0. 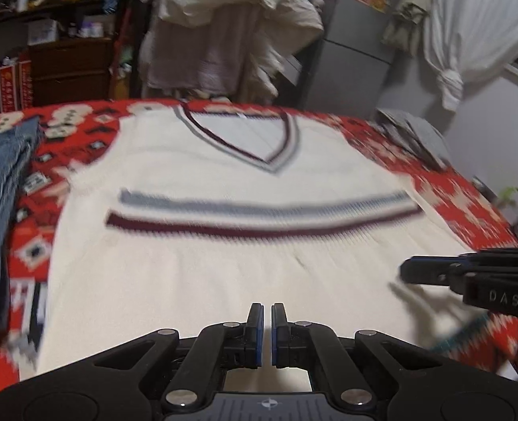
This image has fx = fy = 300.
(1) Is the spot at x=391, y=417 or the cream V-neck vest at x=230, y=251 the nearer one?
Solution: spot at x=391, y=417
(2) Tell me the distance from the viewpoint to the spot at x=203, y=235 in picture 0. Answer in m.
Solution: 0.226
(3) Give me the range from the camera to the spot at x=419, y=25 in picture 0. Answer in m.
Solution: 1.247
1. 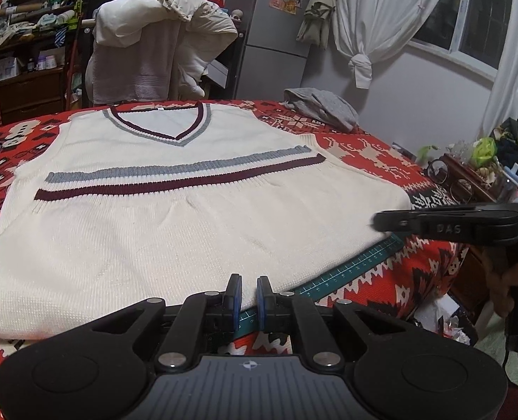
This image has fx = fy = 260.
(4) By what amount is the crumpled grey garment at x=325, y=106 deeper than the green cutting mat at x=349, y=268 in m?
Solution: 0.350
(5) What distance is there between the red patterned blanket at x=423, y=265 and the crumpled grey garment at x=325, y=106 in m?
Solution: 0.441
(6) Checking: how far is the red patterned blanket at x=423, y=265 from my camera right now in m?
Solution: 0.241
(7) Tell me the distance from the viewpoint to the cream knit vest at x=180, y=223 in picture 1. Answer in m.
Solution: 0.205
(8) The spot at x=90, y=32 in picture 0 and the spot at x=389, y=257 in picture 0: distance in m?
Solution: 1.719
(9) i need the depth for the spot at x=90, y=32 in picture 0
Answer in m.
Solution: 1.188
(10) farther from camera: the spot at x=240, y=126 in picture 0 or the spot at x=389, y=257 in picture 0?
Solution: spot at x=240, y=126 in picture 0
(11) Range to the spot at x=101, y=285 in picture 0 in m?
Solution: 0.175
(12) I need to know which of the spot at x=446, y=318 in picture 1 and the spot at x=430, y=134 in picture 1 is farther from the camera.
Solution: spot at x=430, y=134 in picture 1
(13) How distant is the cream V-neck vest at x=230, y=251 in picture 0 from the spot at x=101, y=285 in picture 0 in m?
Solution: 0.099
